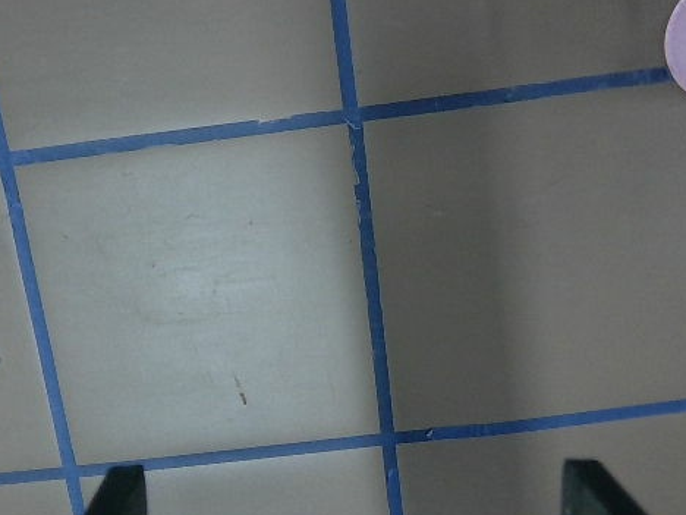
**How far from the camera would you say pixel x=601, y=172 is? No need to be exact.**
470 mm.

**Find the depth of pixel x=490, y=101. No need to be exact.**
455 mm.

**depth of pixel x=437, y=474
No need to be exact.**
524 mm.

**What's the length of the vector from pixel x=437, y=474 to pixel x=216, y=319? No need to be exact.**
204 mm.

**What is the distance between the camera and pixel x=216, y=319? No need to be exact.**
485 mm.

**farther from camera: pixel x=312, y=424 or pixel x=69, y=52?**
Pixel x=312, y=424.

